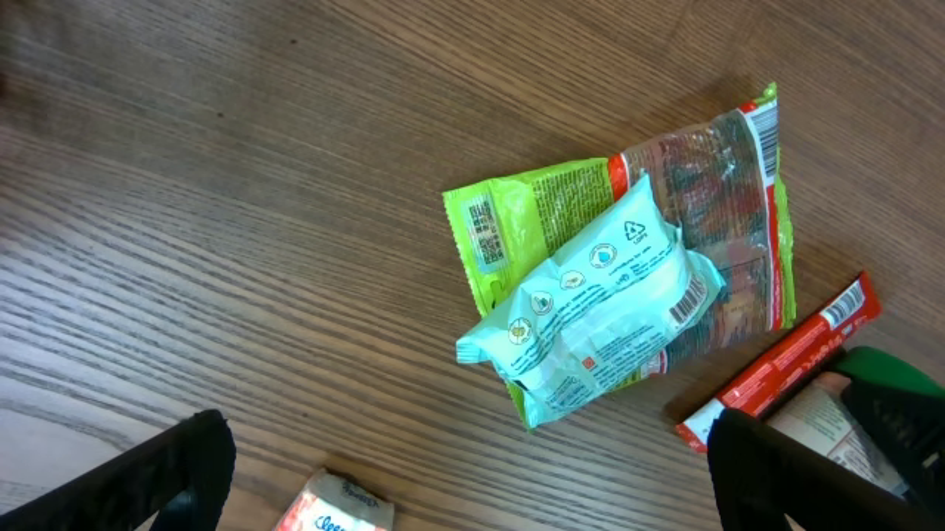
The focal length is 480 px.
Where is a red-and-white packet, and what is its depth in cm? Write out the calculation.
Location: (792, 359)
Endpoints: (688, 445), (873, 291)
Size in the image = √((873 − 688)² + (445 − 291)²) = 241 px
True size ≈ 15.2 cm
Depth = focal length × true size ÷ size in the image = 480 × 15.2 ÷ 241 = 30.3 cm
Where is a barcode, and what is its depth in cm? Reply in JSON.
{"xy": [848, 303], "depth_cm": 29.4}
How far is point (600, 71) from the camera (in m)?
0.24
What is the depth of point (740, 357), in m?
0.30
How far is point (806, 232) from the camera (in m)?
0.28
